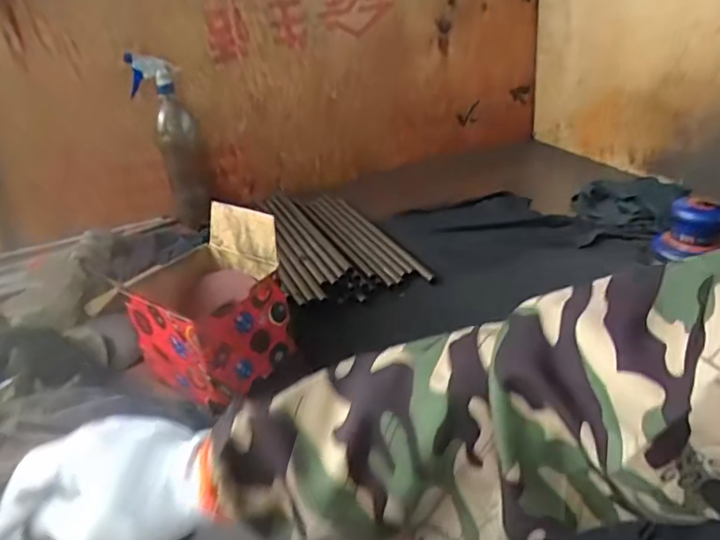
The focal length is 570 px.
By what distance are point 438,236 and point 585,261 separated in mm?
226

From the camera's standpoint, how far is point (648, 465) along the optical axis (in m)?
0.278

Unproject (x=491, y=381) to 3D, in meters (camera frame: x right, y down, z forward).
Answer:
(0.074, 0.063, 0.325)

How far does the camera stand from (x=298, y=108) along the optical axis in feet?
3.566

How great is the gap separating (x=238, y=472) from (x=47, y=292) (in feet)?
1.955

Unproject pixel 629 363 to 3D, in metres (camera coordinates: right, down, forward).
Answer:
(0.131, 0.046, 0.280)

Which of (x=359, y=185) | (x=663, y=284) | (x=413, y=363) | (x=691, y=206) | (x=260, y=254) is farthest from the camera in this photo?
(x=359, y=185)

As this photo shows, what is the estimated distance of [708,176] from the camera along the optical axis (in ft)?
3.110

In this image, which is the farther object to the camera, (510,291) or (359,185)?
(359,185)

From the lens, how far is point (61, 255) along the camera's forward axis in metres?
0.897

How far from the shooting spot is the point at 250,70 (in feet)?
3.324

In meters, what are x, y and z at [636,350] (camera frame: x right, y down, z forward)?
(0.137, 0.040, 0.283)

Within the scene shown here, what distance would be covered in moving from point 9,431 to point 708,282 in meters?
0.552

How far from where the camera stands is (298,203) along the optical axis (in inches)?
39.51

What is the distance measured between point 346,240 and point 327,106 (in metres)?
0.371

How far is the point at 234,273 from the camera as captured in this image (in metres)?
0.688

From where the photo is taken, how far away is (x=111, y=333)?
2.376 ft

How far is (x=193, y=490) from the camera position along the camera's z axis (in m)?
0.350

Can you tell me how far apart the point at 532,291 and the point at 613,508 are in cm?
51.7

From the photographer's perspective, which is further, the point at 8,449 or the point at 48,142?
the point at 48,142

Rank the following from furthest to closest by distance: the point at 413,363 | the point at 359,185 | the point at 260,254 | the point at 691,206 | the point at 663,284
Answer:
the point at 359,185
the point at 691,206
the point at 260,254
the point at 413,363
the point at 663,284

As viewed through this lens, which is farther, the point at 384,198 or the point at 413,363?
the point at 384,198

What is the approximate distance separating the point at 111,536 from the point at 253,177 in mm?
816
